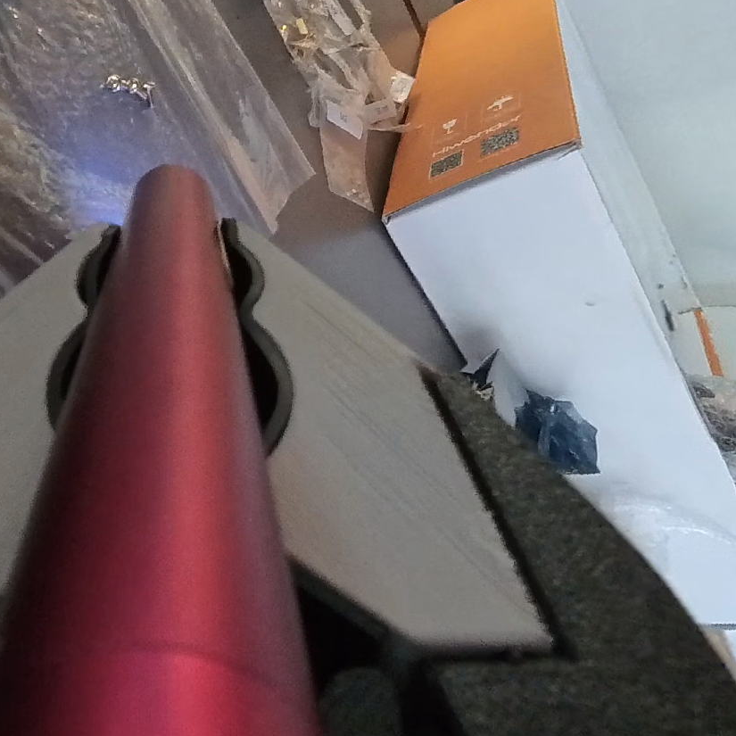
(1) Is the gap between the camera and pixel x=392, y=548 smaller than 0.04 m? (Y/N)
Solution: N
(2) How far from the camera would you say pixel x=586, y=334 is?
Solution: about 0.375 m
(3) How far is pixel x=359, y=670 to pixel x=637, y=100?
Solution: about 0.582 m
